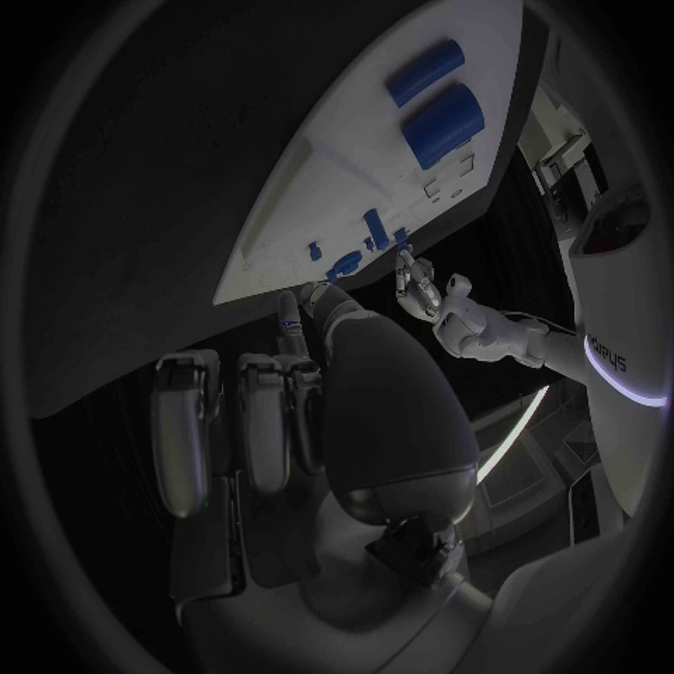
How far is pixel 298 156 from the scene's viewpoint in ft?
0.331

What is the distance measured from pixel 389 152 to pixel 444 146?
0.167ft

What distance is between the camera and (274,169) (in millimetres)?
113

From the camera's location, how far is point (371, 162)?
0.458 ft

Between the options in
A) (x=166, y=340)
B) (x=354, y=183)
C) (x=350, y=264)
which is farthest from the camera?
(x=350, y=264)

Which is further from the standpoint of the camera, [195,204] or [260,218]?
[260,218]

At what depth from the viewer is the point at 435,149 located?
0.337 ft

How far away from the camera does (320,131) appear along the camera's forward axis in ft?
0.310

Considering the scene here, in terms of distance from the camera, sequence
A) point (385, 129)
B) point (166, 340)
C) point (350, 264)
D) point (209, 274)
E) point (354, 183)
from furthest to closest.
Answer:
point (350, 264) → point (166, 340) → point (209, 274) → point (354, 183) → point (385, 129)

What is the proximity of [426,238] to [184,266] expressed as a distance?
60.5 cm

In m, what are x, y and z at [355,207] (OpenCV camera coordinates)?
(0.024, -0.106, 0.175)

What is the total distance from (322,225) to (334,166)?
0.227 ft

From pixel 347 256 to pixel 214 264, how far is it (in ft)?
0.779

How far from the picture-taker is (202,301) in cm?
22.3

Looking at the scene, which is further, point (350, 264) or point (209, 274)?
point (350, 264)

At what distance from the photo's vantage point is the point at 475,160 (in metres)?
0.170

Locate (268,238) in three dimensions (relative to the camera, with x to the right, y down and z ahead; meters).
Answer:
(-0.057, -0.070, 0.153)

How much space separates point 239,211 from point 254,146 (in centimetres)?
5.3

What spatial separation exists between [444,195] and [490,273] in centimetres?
128.7

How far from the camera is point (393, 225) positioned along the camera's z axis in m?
0.292

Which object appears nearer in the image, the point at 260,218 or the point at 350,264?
the point at 260,218

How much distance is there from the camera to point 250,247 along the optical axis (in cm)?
15.4

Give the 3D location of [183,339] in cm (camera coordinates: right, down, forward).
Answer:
(-27.5, 0.5, 28.1)
